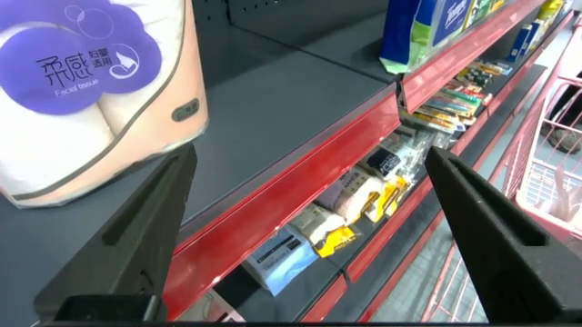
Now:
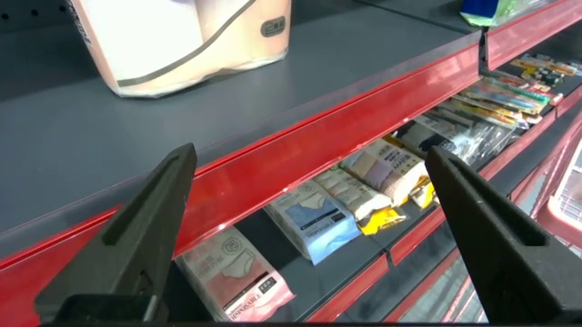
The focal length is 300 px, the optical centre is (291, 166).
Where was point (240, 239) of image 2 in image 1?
hidden
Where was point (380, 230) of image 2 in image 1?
[336, 250]
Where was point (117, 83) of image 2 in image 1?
[13, 197]
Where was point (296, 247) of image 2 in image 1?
[256, 279]
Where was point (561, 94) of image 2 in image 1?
[491, 95]
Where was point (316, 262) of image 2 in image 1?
[275, 294]
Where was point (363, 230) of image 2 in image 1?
[320, 252]
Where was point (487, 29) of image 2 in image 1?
[403, 77]
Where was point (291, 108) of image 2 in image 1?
[205, 206]
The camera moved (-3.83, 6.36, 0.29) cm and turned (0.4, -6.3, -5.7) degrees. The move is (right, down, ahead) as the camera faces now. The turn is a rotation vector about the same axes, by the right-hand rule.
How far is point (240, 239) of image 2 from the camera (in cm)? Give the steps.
Same point in image 1: hidden, so can't triangulate
Depth by eye ≈ 57.2 cm
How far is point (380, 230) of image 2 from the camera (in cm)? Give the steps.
Same point in image 1: (336, 250)
Lens distortion: small
With the camera's turn undone = (336, 250) rotated by (-0.4, 6.3, 5.7) degrees = (362, 260)
Shift in y = 260 - 230 = 30 px
Pixels from centre = 260 - 166 = 94 px
Depth = (focal length * move down - pixels from centre * move ahead) / shift = (300 * 6.36 - 94 * 0.29) / 30 = (1908 - 27.26) / 30 = 1880.74 / 30 = 62.7 cm
